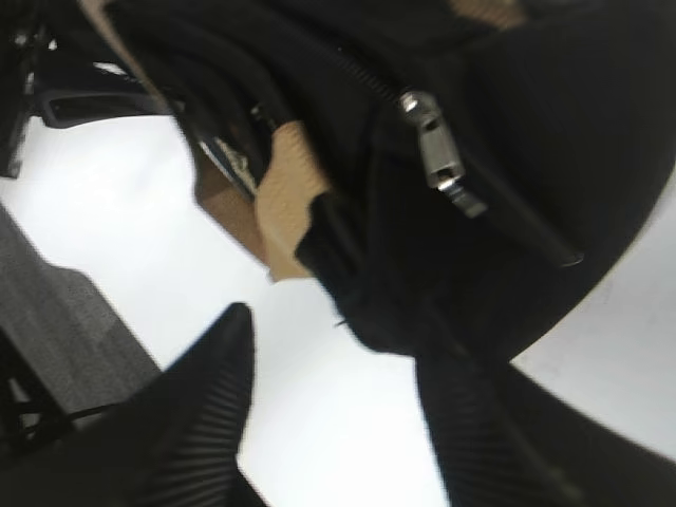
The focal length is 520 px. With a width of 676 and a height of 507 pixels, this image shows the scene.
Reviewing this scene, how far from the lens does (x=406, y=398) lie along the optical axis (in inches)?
12.62

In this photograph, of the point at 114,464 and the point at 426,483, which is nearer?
the point at 114,464

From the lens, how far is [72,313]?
1.834 meters

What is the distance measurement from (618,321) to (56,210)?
0.479 meters

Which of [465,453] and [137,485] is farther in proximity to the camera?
[465,453]

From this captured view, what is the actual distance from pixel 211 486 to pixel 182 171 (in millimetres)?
383

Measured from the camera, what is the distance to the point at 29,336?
5.914 ft

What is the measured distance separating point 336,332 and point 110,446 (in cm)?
28.6

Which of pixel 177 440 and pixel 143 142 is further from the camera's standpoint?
pixel 143 142

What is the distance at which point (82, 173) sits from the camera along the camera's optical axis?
49.0 cm

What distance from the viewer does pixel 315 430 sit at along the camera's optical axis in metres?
0.346

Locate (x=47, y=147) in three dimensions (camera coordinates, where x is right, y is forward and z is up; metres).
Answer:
(-0.293, 0.522, 0.087)

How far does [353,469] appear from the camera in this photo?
0.330 m

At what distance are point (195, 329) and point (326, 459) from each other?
0.466 feet

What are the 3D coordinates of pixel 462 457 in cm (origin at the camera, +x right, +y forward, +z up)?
(1.9, 8.4, -3.6)

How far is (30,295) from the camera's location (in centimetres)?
180.6

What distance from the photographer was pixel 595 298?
28.1cm
